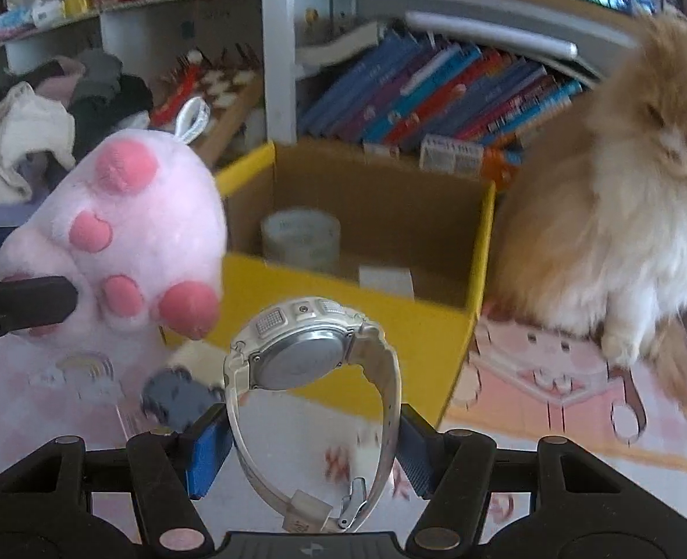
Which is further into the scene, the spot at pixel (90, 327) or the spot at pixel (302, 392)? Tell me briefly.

The spot at pixel (302, 392) is farther.

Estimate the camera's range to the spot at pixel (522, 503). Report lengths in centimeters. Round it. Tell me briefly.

Approximately 26 centimetres.

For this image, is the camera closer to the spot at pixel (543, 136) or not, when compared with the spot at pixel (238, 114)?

yes

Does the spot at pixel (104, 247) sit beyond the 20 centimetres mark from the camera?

no

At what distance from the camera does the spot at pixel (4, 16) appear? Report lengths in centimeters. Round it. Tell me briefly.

That's 71 centimetres.

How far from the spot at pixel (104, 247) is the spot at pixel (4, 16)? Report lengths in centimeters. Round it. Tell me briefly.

Roughly 119 centimetres in a straight line.

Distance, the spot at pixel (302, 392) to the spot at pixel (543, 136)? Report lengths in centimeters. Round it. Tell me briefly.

It's about 36 centimetres.

